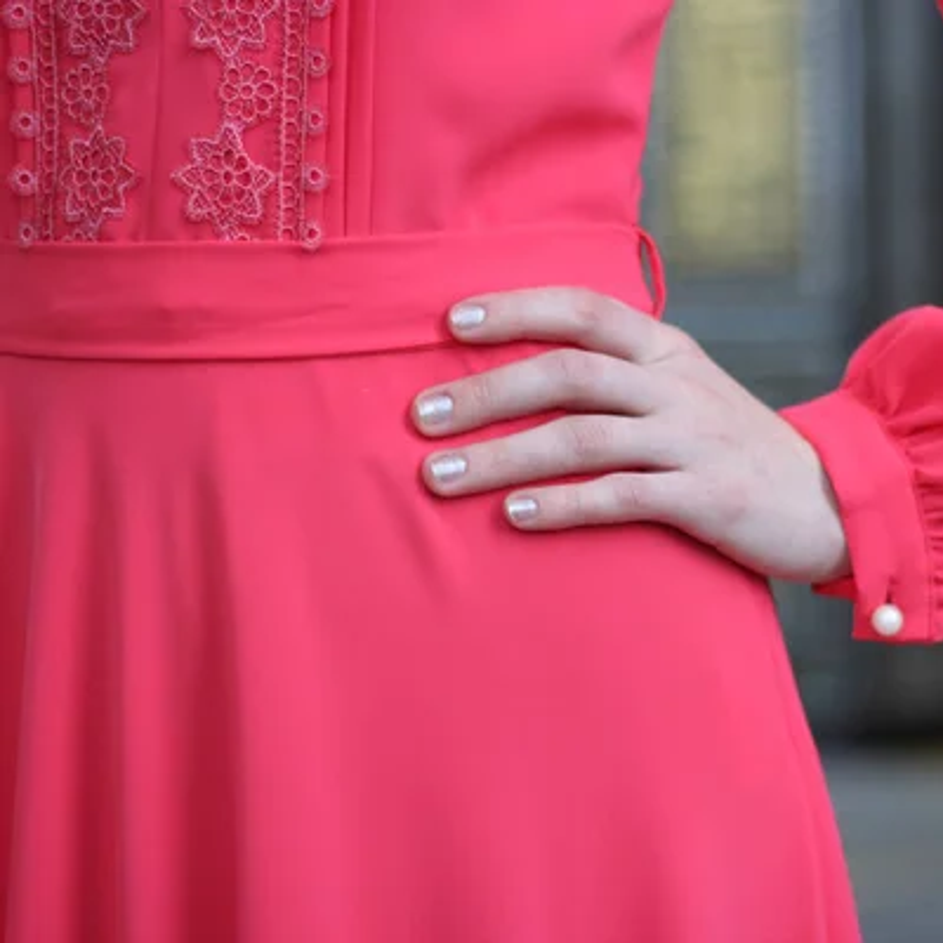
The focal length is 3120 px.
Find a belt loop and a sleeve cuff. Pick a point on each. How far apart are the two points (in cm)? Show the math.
Belt loop: pixel (654, 272), depth ≈ 117.8 cm
Sleeve cuff: pixel (873, 519), depth ≈ 119.8 cm
Gap in the image plane ≈ 12.6 cm
Depth gap = 119.8 − 117.8 = 2.0 cm
Total distance = √(gap in the image plane² + depth gap²) = √(12.6² + 2.0²) = 12.8 cm
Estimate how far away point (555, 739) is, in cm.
107.2
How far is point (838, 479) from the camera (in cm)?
119.1
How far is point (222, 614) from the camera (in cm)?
106.2
